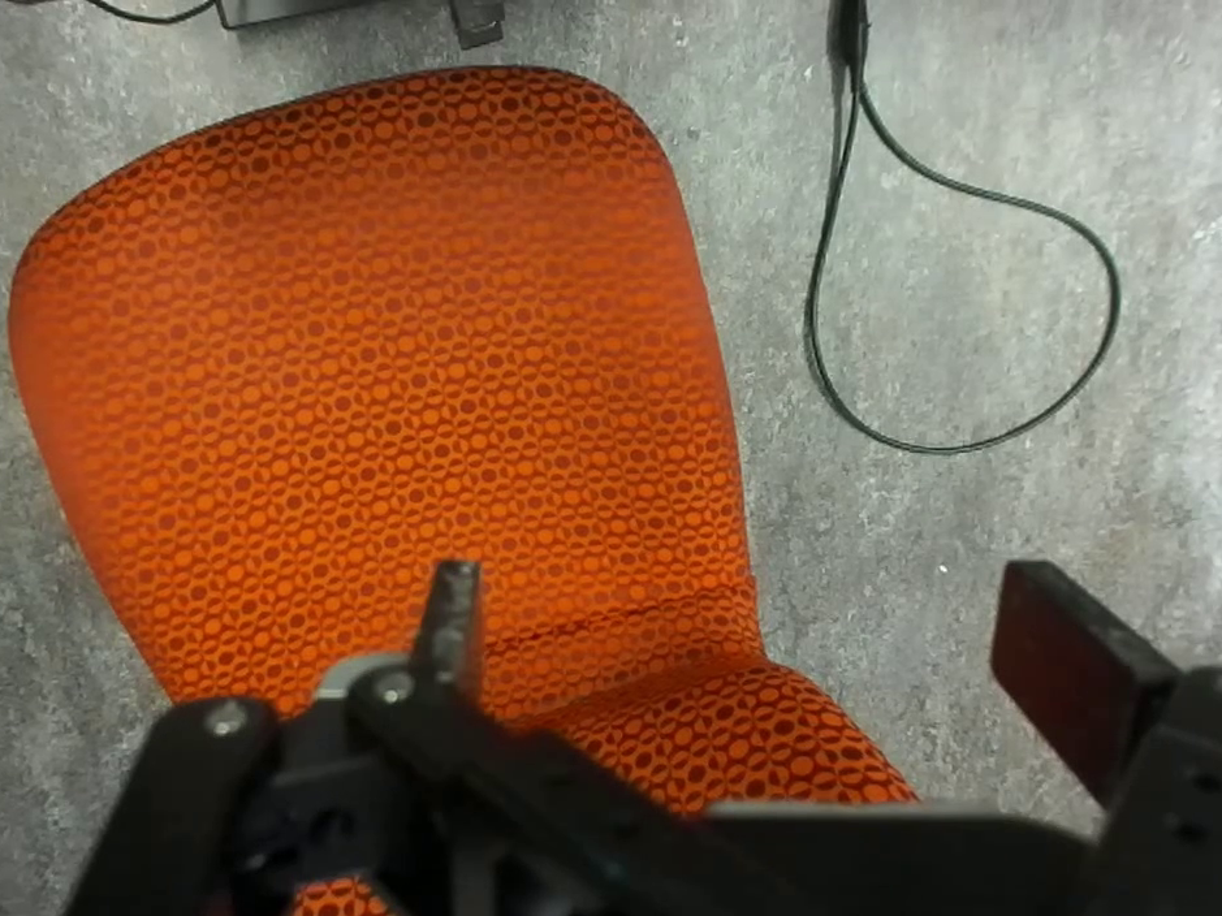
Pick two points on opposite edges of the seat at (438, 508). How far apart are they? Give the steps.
Physical size ≈ 49.2 cm
Edges: (127, 629), (728, 397)
Apparent size = √((728 − 127)² + (629 − 397)²) = 644 px
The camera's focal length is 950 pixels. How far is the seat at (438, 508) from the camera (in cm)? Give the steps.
Depth = focal length × physical size / apparent size = 950 × 49.2 / 644 = 72.6 cm
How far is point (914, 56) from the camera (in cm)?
113.9
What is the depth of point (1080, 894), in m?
0.075
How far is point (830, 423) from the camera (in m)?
1.283
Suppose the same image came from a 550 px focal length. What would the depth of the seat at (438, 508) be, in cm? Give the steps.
Depth = focal length × physical size / apparent size = 550 × 49.2 / 644 = 42.0 cm
